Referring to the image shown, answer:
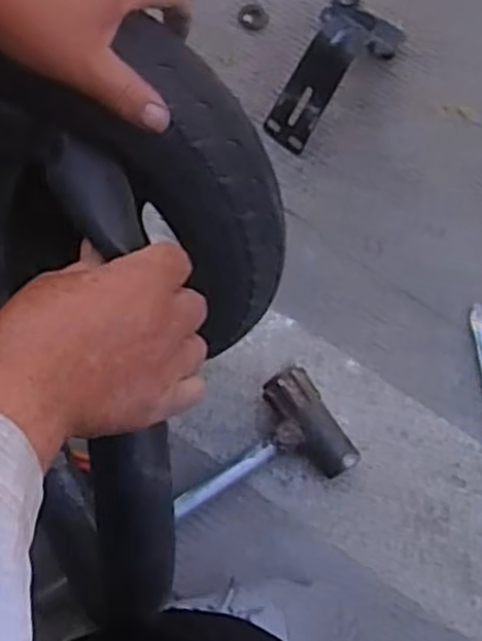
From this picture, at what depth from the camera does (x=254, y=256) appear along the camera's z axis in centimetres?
50.1

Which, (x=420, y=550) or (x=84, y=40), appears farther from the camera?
(x=420, y=550)

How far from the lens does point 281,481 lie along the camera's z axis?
26.94 inches

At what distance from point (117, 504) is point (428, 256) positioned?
1.518 feet

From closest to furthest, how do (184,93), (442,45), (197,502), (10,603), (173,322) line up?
(10,603), (173,322), (184,93), (197,502), (442,45)

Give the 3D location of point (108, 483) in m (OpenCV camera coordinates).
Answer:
(-0.071, 0.087, 0.416)

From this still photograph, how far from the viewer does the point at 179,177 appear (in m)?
0.448

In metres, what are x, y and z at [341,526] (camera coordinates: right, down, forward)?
(0.085, 0.176, 0.674)

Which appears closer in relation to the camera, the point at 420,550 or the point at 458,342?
the point at 420,550

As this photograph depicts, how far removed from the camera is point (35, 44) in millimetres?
382

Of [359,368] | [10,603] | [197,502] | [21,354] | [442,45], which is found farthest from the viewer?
[442,45]

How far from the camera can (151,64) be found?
425 mm

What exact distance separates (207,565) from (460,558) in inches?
8.42

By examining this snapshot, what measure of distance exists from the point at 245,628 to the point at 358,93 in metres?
0.544

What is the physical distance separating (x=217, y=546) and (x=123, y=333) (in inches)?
13.65

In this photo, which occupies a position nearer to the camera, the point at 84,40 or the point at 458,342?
the point at 84,40

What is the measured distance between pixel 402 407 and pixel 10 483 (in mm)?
481

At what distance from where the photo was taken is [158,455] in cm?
41.4

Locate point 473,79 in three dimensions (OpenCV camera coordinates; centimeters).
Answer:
(24.0, -25.0, 85.3)

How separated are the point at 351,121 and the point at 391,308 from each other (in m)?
0.203

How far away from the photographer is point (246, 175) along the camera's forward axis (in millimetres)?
467

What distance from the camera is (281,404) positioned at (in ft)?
2.214

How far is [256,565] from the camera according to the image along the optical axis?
64.9cm
